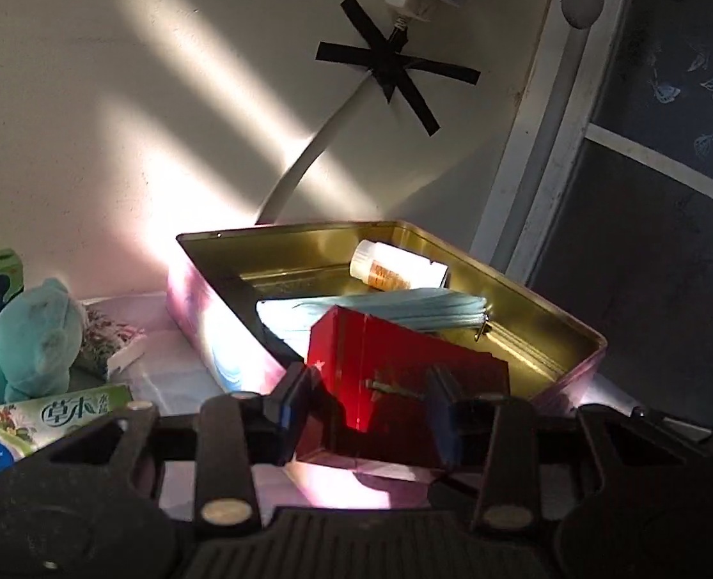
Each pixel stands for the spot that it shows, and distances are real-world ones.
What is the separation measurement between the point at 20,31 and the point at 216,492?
36.8 centimetres

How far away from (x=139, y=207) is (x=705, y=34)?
68.0cm

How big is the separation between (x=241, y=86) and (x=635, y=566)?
0.427m

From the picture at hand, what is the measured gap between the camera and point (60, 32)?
10.69 inches

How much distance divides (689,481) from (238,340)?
278 millimetres

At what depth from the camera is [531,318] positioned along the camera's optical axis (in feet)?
1.550

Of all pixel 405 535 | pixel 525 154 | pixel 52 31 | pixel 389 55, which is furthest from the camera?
pixel 525 154

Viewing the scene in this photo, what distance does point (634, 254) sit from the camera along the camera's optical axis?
558 millimetres

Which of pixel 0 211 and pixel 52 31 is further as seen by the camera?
pixel 0 211

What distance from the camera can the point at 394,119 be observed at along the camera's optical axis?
0.505m

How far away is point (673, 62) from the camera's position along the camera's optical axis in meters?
0.462

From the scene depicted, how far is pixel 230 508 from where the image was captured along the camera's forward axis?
65 millimetres

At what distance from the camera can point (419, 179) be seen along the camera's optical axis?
0.575m

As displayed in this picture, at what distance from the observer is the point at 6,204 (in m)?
0.314

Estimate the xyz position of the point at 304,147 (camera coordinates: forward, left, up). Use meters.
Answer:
(0.456, 0.052, 0.140)

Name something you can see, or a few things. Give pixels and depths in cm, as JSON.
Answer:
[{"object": "masks", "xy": [417, 311], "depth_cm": 39.1}, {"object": "tin", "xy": [564, 327], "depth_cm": 44.1}, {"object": "red box", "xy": [405, 365], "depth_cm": 15.2}]

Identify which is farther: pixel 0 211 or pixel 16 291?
pixel 0 211

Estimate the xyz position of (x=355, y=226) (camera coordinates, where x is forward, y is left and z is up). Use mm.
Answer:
(546, 1, 72)
